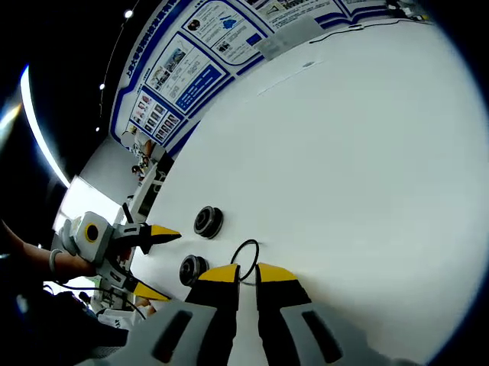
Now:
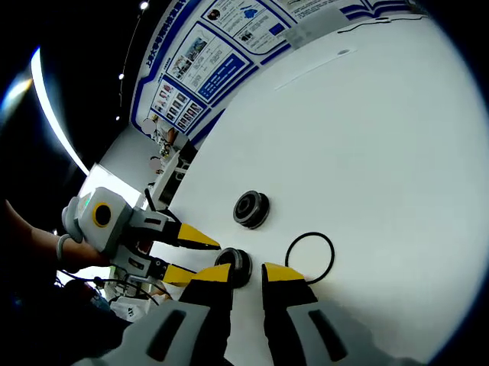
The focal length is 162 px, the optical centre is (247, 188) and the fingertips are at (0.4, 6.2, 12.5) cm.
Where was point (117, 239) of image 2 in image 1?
[103, 253]
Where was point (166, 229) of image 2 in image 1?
[142, 232]
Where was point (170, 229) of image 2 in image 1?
[144, 231]
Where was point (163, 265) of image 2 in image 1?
[134, 281]
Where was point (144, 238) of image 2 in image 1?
[124, 248]
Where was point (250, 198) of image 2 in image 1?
[205, 212]
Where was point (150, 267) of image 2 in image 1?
[125, 281]
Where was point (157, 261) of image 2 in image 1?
[130, 278]
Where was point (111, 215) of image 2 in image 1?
[98, 233]
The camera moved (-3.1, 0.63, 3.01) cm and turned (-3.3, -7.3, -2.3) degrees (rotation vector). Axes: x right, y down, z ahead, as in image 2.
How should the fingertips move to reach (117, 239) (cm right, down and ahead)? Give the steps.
Match in image 1: (103, 253)
Lens distortion: too large to triangulate
Depth by eye ≈ 14.2 cm
Right of the camera ≈ -15.7 cm
Down from the camera ≈ 6.2 cm
From the fingertips = (right, down, depth) - fingertips = (-15.7, 6.2, 14.2) - (0.4, 6.2, 12.5) = (-16.1, 0.0, 1.7) cm
Would closing now pinch that exact spot? no
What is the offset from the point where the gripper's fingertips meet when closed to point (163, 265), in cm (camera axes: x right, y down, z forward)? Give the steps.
Match in image 1: (134, 281)
Lens distortion: too large to triangulate
Depth by eye ≈ 13.8 cm
Right of the camera ≈ -8.7 cm
Down from the camera ≈ 8.0 cm
From the fingertips = (right, down, depth) - fingertips = (-8.7, 8.0, 13.8) - (0.4, 6.2, 12.5) = (-9.1, 1.8, 1.3) cm
Would closing now pinch that exact spot? no
